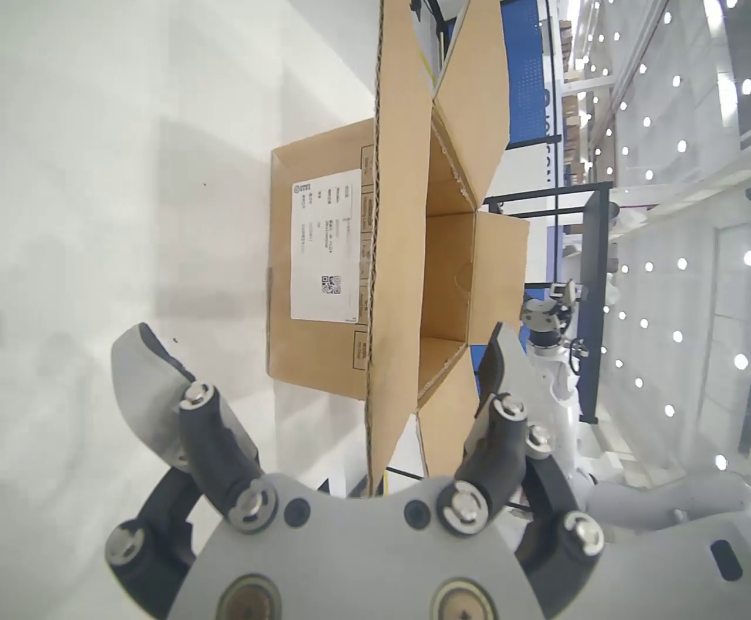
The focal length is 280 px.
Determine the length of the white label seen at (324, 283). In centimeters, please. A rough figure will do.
Around 13 cm long.

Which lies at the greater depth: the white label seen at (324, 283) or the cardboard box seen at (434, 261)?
Probably the cardboard box.

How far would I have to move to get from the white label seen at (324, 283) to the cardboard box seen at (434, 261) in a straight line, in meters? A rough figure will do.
roughly 0.30 m

